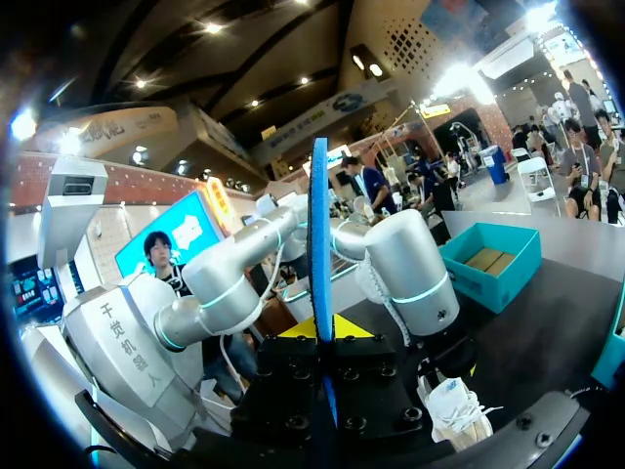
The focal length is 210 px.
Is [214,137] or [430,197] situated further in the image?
[214,137]

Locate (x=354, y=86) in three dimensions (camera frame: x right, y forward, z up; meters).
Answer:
(0.859, 5.116, 4.838)

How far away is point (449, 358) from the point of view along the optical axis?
0.842ft

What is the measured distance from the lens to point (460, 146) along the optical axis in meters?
4.993

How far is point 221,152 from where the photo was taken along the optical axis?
468.8 cm

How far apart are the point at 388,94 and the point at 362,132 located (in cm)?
163.3

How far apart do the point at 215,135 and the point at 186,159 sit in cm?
127.7

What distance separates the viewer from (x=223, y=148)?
4.855 m

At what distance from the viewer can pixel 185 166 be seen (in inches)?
151.14

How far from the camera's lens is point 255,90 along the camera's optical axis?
14.116ft

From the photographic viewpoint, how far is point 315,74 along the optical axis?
458.8 centimetres

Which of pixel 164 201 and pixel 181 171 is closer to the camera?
pixel 164 201

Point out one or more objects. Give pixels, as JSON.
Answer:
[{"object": "table", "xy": [546, 313]}]

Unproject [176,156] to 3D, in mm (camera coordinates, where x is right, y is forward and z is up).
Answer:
(-3253, 3299, 1804)

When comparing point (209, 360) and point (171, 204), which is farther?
point (171, 204)

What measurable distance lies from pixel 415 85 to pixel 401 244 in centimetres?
681.1

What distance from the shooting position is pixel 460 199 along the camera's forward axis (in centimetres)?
391.2

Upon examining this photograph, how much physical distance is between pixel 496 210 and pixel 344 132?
18.026 ft
